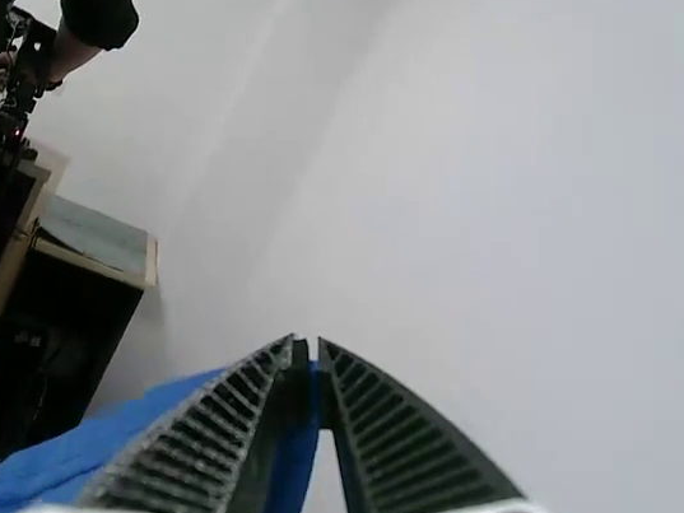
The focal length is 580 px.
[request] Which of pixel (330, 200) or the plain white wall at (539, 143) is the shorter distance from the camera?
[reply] plain white wall at (539, 143)
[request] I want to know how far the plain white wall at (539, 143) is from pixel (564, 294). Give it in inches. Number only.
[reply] 6.9
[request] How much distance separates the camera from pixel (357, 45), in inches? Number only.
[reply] 40.2
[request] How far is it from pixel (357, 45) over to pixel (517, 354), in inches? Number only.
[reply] 26.3
